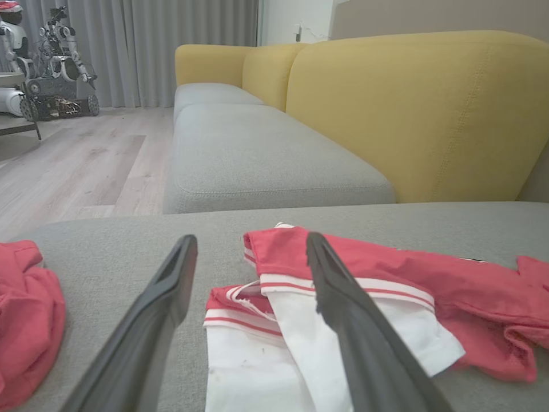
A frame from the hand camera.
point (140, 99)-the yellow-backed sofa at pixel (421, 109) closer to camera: The yellow-backed sofa at pixel (421, 109)
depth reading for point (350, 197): 68 cm
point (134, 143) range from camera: 200 cm
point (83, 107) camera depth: 267 cm
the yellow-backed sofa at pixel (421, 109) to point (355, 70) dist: 35 cm
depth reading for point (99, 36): 290 cm
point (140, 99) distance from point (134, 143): 166 cm
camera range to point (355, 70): 96 cm
